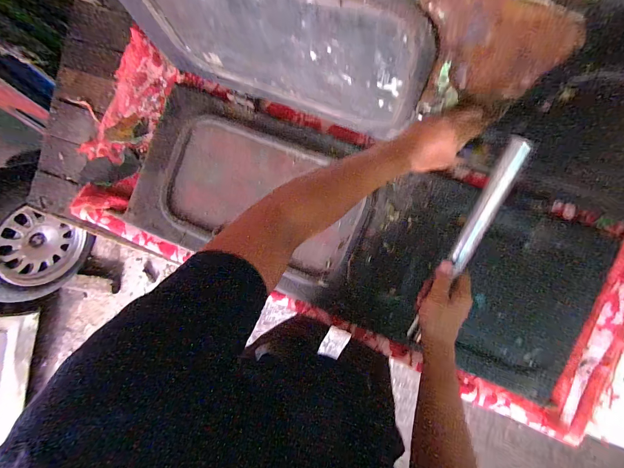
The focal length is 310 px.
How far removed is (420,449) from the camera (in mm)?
426

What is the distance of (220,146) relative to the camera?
714mm

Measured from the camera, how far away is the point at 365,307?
0.662 m

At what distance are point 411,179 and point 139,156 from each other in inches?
24.94

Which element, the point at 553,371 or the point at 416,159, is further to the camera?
the point at 553,371

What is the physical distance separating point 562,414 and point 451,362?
0.357 m

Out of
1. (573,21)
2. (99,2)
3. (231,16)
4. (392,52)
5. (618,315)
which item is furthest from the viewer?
(99,2)

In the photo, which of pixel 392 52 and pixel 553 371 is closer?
pixel 392 52

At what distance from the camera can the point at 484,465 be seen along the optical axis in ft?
4.154

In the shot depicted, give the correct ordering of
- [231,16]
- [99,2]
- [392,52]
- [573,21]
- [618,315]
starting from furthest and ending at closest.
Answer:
[99,2] → [618,315] → [231,16] → [392,52] → [573,21]

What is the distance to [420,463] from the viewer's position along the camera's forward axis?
41.9cm

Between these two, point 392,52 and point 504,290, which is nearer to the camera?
point 392,52

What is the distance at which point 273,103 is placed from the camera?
677mm

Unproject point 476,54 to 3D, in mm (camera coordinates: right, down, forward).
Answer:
(199, -217, 370)

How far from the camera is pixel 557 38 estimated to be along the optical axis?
0.310 meters

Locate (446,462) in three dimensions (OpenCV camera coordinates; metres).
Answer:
(0.184, 0.312, 0.412)

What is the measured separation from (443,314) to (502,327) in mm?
277

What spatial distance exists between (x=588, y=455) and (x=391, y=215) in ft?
5.018

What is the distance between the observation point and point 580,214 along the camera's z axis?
1.934 ft

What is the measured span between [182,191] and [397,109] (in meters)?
0.498

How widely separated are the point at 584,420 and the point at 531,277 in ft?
0.970

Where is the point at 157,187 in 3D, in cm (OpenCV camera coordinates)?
(-35.8, -10.9, 72.3)

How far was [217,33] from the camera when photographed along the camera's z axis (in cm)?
52.3
